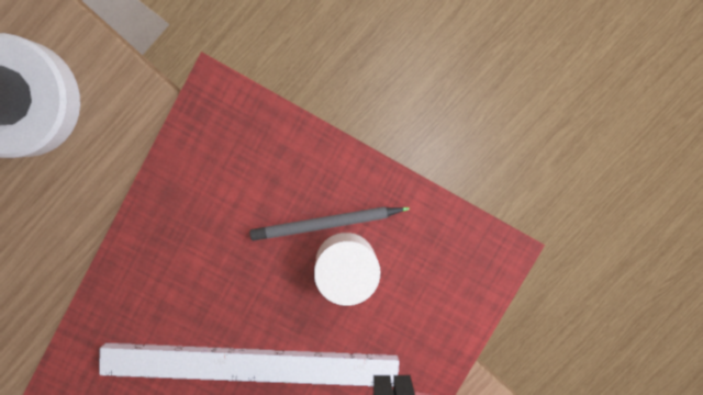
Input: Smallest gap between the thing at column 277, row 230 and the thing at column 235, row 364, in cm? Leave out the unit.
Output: 9.3
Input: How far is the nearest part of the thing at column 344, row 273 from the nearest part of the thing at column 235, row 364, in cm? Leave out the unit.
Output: 5.4
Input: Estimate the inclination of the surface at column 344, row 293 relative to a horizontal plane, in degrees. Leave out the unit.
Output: 0
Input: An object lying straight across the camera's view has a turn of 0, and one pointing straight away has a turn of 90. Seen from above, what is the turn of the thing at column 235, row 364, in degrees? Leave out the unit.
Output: 4
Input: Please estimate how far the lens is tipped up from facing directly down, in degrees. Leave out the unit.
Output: 7
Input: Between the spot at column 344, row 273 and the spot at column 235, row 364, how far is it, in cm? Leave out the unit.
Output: 12.3
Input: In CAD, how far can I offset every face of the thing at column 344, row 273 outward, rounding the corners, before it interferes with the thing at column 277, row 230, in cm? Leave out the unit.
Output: 0.7
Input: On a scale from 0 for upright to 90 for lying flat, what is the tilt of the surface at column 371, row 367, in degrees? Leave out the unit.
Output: 90
